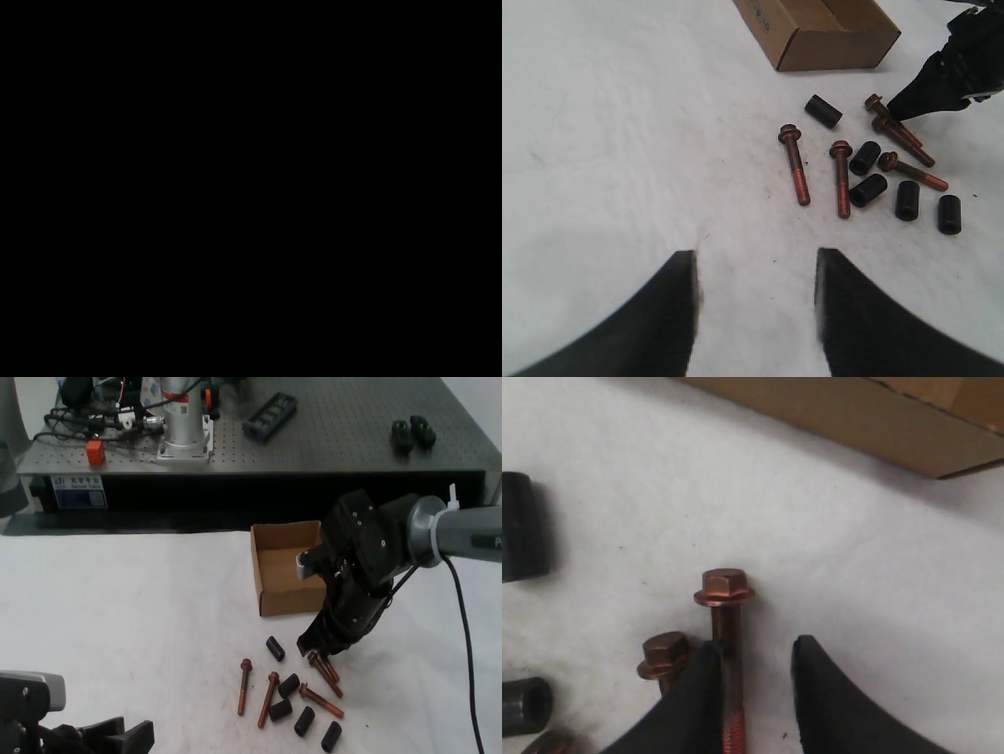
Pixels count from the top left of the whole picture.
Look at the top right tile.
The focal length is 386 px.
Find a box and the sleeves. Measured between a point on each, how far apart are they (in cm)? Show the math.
Box: at (832, 47), depth ≈ 40.5 cm
Sleeves: at (864, 157), depth ≈ 34.0 cm
Difference in the image plane ≈ 11.8 cm
Depth difference = 40.5 − 34.0 = 6.5 cm
Straight-line distance = √(difference in the image plane² + depth difference²) = √(11.8² + 6.5²) = 13.5 cm
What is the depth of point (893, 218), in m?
0.327
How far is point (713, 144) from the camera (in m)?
0.306
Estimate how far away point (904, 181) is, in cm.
34.2
